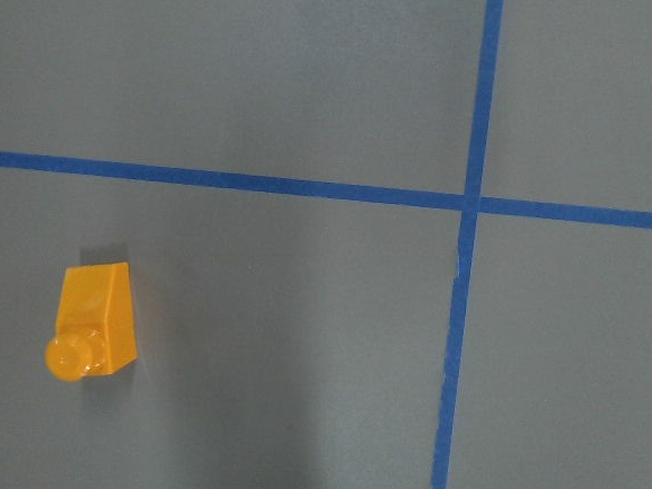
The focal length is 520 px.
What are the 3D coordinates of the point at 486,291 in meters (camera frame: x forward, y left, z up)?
(0.327, -0.100, -0.029)

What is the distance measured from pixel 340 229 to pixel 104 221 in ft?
0.495

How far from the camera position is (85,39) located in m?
0.327

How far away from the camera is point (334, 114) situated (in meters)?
0.324

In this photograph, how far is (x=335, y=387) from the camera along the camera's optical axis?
333 millimetres

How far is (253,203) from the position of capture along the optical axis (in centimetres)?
32.9

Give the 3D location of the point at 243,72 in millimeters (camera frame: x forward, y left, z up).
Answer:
(325, 52, 107)

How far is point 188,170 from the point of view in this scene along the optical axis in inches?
12.95

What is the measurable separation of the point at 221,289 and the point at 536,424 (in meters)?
0.217

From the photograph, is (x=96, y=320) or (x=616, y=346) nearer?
(x=96, y=320)

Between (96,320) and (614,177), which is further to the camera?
(614,177)

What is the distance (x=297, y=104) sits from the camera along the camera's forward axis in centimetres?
32.5

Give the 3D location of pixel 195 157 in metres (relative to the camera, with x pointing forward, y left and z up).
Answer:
(0.328, 0.082, 0.055)

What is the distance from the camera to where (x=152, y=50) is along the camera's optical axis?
12.83 inches

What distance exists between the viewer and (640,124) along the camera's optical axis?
31.8 centimetres

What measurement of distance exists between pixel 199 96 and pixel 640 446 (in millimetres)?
354

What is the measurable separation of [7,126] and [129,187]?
0.289 feet

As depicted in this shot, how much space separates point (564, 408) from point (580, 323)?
54 millimetres

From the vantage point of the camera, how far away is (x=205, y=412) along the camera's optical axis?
33.7 cm

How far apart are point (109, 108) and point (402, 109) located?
184 mm
